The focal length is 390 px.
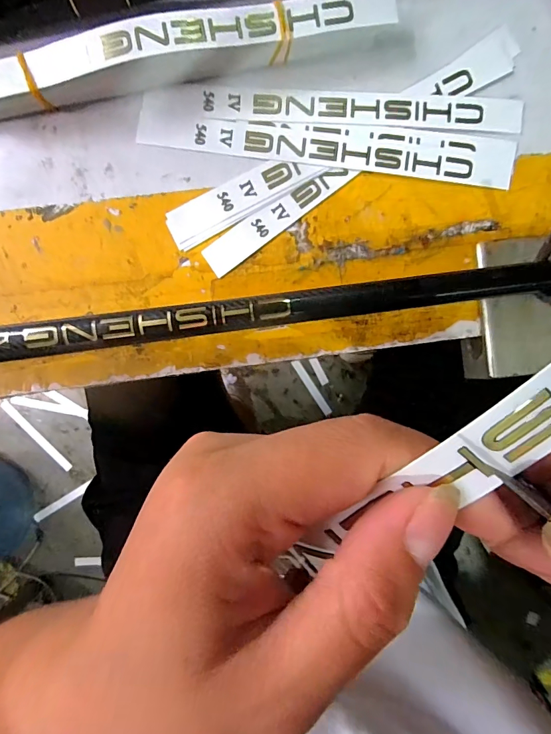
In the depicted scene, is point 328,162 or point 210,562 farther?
point 328,162

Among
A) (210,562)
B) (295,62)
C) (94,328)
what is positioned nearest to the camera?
(210,562)

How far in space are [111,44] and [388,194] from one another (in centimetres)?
17.5

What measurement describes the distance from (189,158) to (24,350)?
0.483 feet

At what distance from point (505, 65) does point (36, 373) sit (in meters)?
0.345

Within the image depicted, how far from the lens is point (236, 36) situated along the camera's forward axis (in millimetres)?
216

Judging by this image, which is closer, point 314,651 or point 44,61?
point 314,651

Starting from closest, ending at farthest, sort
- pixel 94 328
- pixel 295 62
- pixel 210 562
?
1. pixel 210 562
2. pixel 94 328
3. pixel 295 62

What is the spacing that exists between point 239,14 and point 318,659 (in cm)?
28.7

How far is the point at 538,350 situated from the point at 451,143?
5.47 inches

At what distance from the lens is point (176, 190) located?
24.1cm

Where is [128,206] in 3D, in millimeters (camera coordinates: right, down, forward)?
(-90, -98, 239)

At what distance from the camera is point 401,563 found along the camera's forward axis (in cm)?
8.3

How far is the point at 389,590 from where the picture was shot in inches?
3.15

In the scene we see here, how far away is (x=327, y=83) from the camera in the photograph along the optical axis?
239 millimetres

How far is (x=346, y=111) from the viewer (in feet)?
0.785

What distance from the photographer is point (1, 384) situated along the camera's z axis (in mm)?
245

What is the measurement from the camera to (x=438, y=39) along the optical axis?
0.239 meters

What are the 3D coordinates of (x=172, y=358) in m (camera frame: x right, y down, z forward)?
(-0.064, -0.005, 0.245)

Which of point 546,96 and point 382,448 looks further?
point 546,96

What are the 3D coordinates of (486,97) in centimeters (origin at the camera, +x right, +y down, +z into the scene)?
(13.0, -16.6, 24.2)

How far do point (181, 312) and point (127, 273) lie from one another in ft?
0.199

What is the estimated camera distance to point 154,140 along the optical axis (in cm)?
23.8
